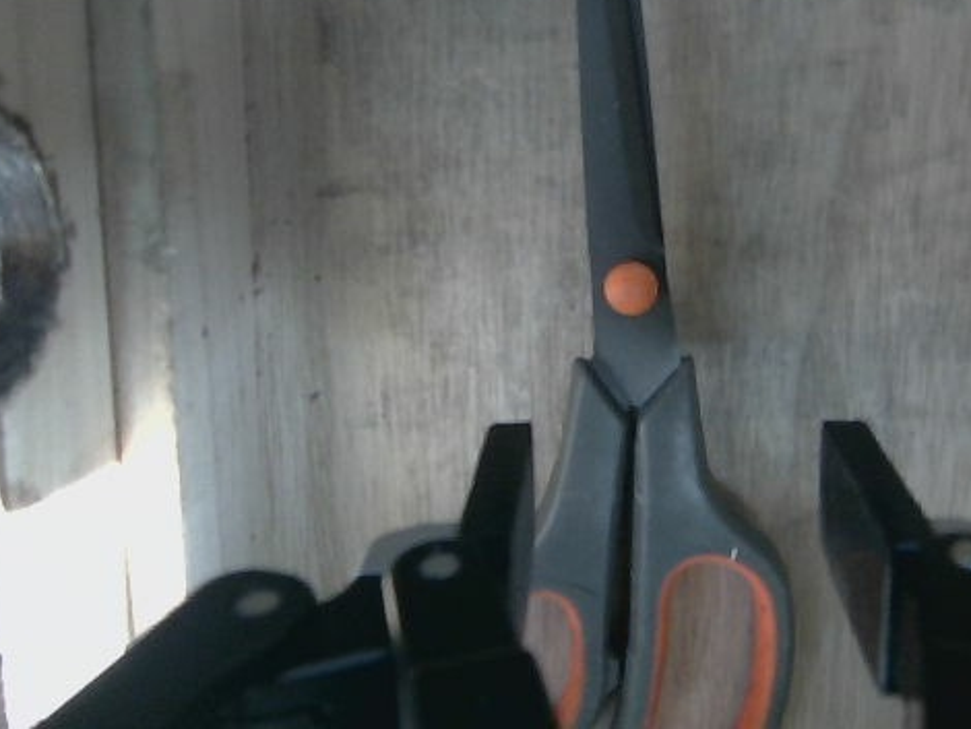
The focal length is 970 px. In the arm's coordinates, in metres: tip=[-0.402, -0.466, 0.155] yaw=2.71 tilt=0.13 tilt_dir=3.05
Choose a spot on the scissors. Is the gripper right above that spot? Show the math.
Scissors: pixel (639, 513)
Where the gripper would land: (661, 418)
Offset right in the image: about -0.005 m
Offset up in the image: about -0.019 m
Image right, in the arm's axes = (cos(yaw), sin(yaw)) = (cos(2.71), sin(2.71)) = (-0.908, 0.418)
Image up, in the arm's axes = (-sin(yaw), cos(yaw)) = (-0.418, -0.908)
Move = offset right * image right + offset up * image up = -0.005 * (-0.908, 0.418) + (-0.019) * (-0.418, -0.908) = (0.012, 0.015) m
Goal = tip + move = (-0.402, -0.466) + (0.012, 0.015) = (-0.390, -0.451) m
Distance to move = sqrt(0.012^2 + 0.015^2) = 0.019 m
Lined up (within 0.02 m)? 0.019 < 0.02, so yes
